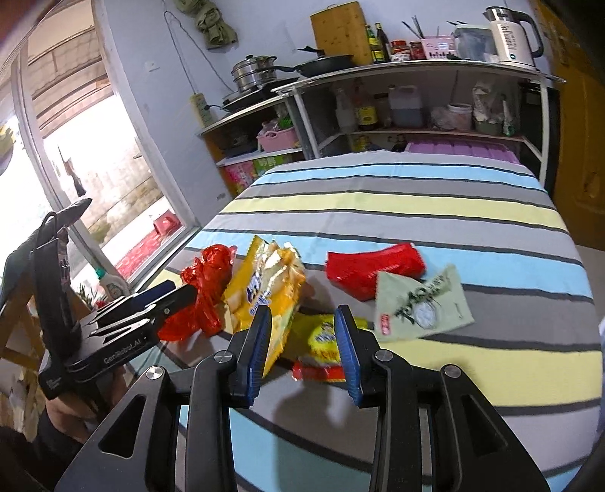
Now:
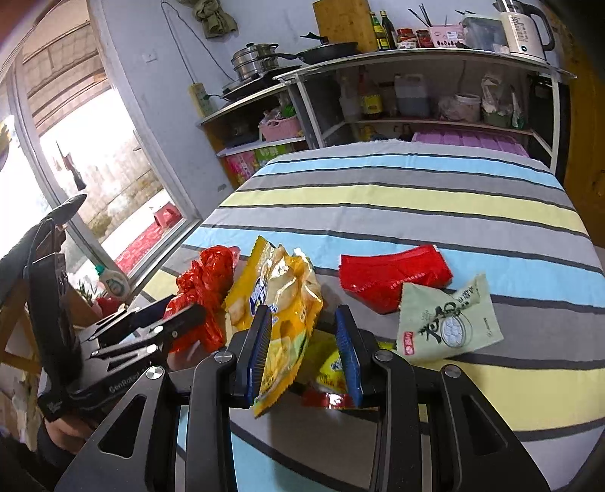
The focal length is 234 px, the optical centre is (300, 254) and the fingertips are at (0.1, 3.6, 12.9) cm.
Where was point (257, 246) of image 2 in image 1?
[253, 244]
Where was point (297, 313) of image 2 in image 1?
[286, 294]
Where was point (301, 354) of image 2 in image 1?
[289, 326]
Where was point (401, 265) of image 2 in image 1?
[381, 260]
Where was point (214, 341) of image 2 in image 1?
[213, 324]
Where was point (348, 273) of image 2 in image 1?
[333, 267]
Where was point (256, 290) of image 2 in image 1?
[252, 280]
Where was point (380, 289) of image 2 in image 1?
[360, 278]
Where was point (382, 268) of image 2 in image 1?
[364, 263]
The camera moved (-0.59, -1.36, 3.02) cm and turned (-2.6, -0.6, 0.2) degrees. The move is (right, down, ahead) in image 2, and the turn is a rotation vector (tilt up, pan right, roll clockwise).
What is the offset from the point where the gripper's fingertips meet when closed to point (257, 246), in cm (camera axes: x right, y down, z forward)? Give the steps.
Match in image 1: (253, 244)
Lens distortion: too large to triangulate
Depth by eye ≈ 19.8 cm
Right of the camera = (x − centre x) × depth / focal length = (257 − 300) × 19.8 / 234 = -3.6 cm
Down from the camera = (y − centre y) × depth / focal length = (246 − 254) × 19.8 / 234 = -0.7 cm
Offset = (right, down, depth) − fingertips = (-3.6, -0.7, 19.8) − (0.1, 3.6, 12.9) = (-3.7, -4.3, 6.9) cm
Is that point where the fingertips would close? no
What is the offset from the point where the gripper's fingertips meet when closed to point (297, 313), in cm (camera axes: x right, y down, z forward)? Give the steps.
Match in image 1: (286, 294)
Lens distortion: small
With the camera's turn undone = (286, 294) rotated by (2.6, 0.6, -0.2) degrees = (289, 283)
Parallax in y = 283 − 313 = -30 px
Pixels from centre = 283 − 254 = 29 px
Depth = (focal length × move down − pixels from centre × move ahead) / parallax = (234 × (-1.36) − 29 × 3.02) / (-30) = (-318.24 − 87.58) / (-30) = -405.82 / (-30) = 13.5 cm
Right of the camera = (x − centre x) × depth / focal length = (297 − 300) × 13.5 / 234 = -0.2 cm
Down from the camera = (y − centre y) × depth / focal length = (313 − 254) × 13.5 / 234 = 3.4 cm
Offset = (right, down, depth) − fingertips = (-0.2, 3.4, 13.5) − (0.1, 3.6, 12.9) = (-0.3, -0.2, 0.6) cm
Is that point where the fingertips would close? maybe
